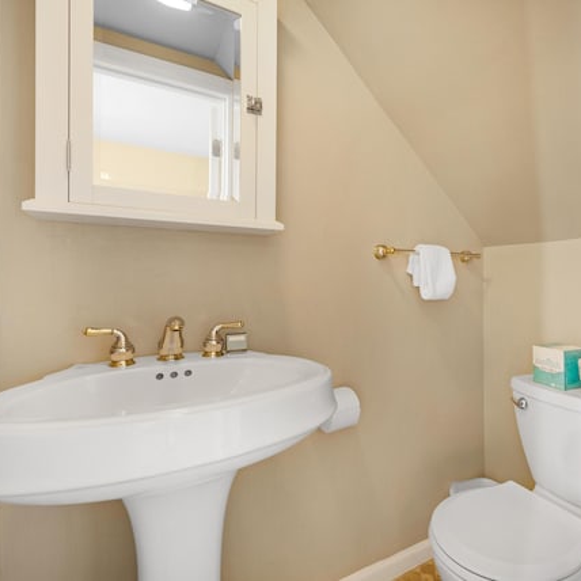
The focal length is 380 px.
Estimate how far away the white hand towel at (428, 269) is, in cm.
143.8
